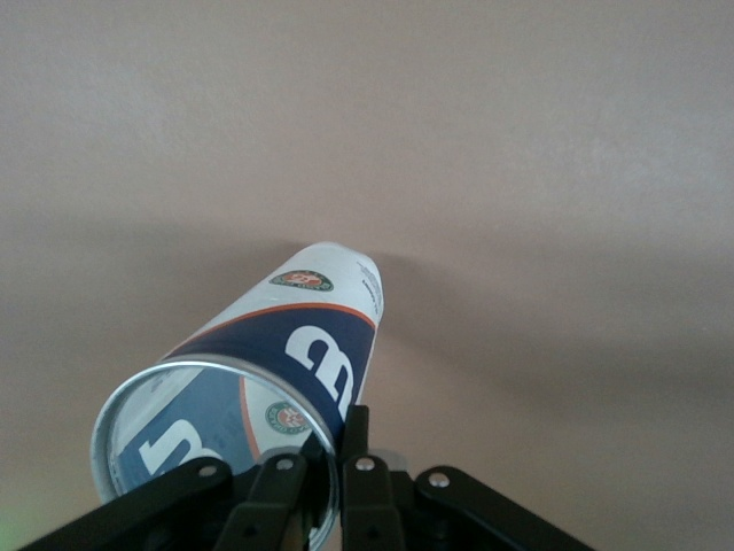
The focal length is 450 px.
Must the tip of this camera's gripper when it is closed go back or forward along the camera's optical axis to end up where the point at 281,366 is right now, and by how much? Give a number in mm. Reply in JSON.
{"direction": "back", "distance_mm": 29}

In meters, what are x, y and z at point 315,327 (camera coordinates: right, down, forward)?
(-0.020, 0.017, 0.164)

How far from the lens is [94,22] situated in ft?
1.16

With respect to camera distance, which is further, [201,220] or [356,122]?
[201,220]

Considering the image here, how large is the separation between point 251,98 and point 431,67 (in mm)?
146

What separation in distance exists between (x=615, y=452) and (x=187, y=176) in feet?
1.48

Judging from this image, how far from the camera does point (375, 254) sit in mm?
378

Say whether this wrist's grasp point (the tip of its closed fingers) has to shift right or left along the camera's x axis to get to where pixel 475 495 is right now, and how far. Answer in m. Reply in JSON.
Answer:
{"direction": "right", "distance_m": 0.035}

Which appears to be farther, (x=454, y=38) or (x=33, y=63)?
(x=33, y=63)

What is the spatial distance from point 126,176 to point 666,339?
48.3 centimetres

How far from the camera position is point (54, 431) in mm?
429

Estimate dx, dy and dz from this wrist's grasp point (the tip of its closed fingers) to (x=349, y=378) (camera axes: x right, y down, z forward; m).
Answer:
(0.003, -0.027, -0.002)

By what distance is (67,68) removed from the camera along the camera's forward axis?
36.3 cm

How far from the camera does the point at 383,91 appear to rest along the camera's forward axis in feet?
1.16

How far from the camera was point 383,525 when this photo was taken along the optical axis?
0.295 feet

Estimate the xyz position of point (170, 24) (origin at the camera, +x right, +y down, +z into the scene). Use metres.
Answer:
(-0.160, -0.204, 0.352)

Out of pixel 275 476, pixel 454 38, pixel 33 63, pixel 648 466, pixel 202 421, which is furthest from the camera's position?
pixel 648 466

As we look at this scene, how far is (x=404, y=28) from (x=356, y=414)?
309 millimetres

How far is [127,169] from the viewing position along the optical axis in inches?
14.81

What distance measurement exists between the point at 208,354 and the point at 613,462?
1.338ft

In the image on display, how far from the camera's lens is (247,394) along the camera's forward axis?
0.637 ft

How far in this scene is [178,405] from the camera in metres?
0.17

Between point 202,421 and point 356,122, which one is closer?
point 202,421

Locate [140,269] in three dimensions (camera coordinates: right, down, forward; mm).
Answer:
(-204, -10, 393)

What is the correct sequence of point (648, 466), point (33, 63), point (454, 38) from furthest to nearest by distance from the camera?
point (648, 466) → point (33, 63) → point (454, 38)

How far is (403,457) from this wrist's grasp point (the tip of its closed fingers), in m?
0.27

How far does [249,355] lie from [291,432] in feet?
0.25
